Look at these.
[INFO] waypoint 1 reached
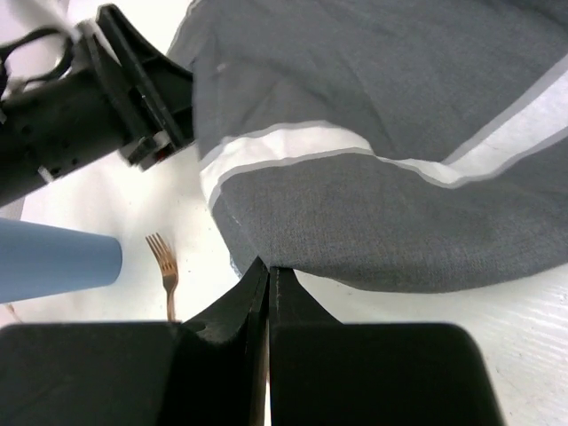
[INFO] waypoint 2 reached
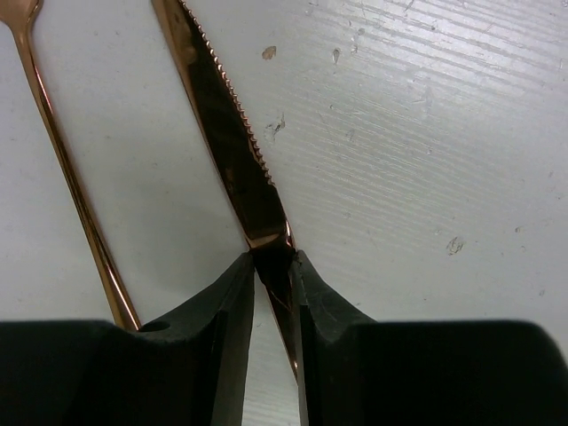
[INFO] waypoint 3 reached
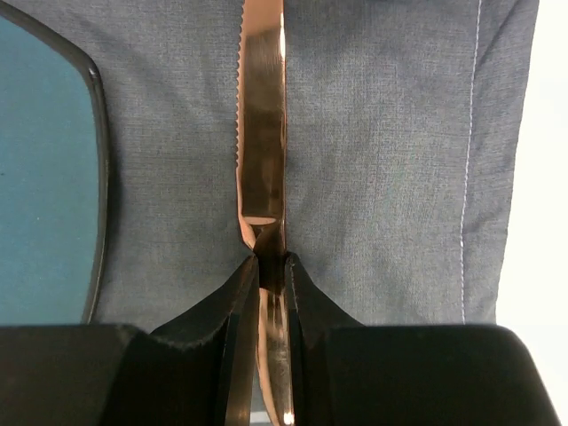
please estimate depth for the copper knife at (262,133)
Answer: 12.8 centimeters
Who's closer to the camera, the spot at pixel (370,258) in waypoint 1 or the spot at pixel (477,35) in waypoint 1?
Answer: The spot at pixel (370,258) in waypoint 1
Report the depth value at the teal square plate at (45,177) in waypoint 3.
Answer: 13.0 centimeters
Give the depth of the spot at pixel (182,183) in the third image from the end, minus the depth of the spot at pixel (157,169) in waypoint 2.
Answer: 21.9 centimeters
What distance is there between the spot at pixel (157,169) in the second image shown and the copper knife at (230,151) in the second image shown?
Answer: 3.1 centimeters
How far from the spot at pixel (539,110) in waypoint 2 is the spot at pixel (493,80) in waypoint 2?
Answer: 2.1 centimeters
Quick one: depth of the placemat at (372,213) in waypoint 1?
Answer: 16.1 centimeters
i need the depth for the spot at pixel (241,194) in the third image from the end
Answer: 15.7 centimeters
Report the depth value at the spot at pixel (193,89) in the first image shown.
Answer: 24.8 centimeters
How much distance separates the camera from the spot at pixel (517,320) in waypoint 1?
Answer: 18.5 centimeters
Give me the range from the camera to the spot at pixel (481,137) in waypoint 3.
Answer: 13.7 centimeters
